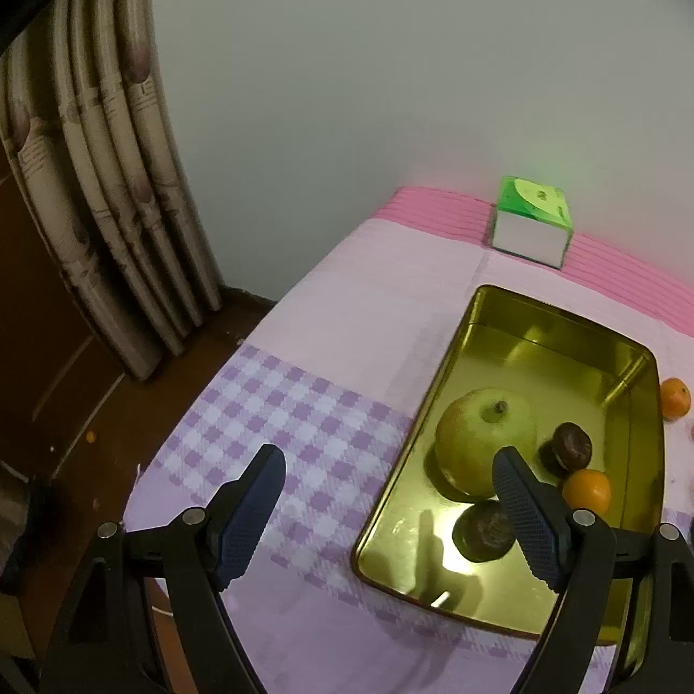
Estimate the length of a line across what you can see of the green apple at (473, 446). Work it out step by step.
True size: about 6.5 cm
Edges: (444, 477), (523, 397)
Size in pixels = sqrt((523 - 444)^2 + (477 - 397)^2) = 112 px
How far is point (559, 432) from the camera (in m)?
0.20
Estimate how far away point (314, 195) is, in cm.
59.2
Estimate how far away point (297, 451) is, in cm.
22.3
